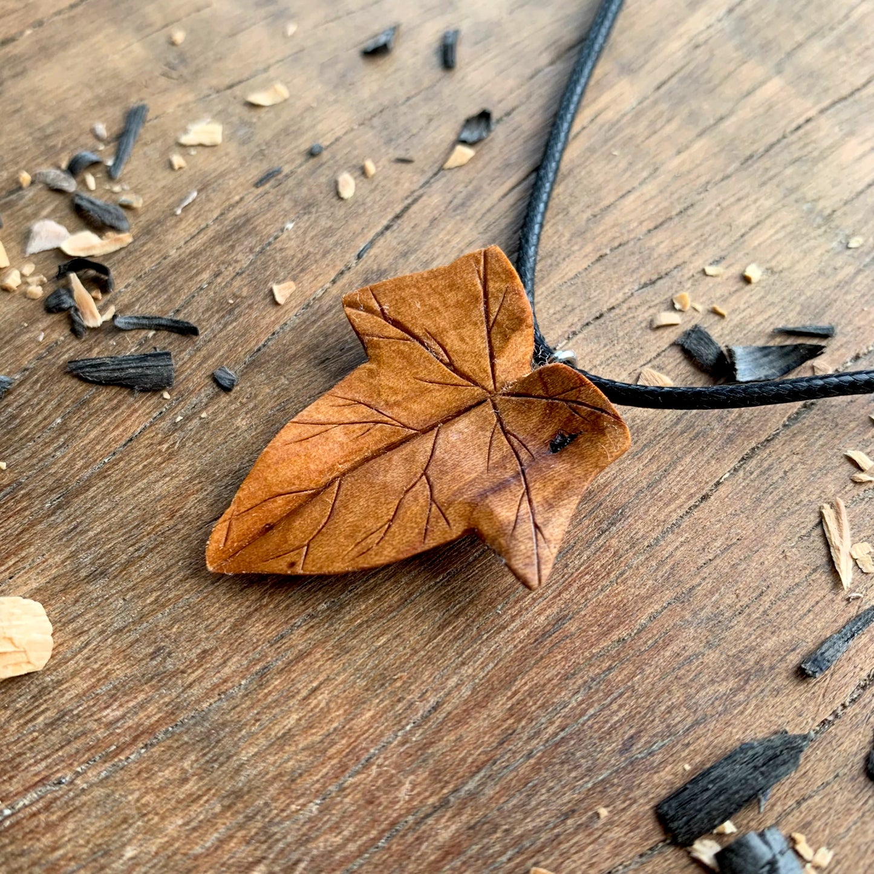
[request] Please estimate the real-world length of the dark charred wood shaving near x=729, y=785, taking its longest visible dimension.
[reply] about 0.016 meters
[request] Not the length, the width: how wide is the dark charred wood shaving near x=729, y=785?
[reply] about 0.005 meters
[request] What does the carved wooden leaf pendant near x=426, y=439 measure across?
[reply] about 0.033 meters
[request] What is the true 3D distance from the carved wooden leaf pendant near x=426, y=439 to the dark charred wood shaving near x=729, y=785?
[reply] about 0.043 meters
